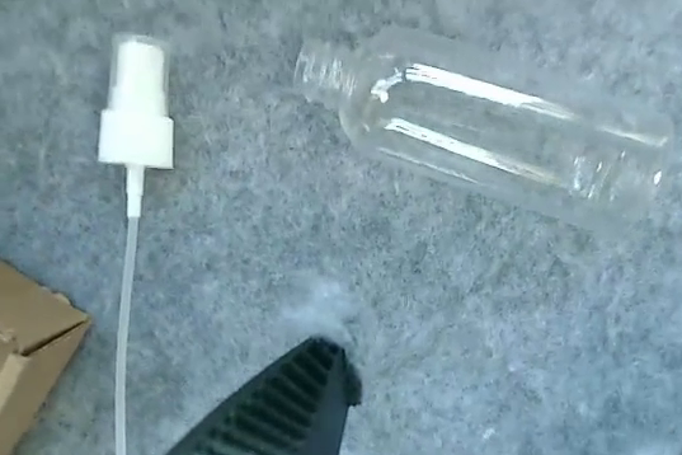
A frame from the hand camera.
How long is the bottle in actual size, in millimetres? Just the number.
131
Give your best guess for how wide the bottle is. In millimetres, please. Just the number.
46
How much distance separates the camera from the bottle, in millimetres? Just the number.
198
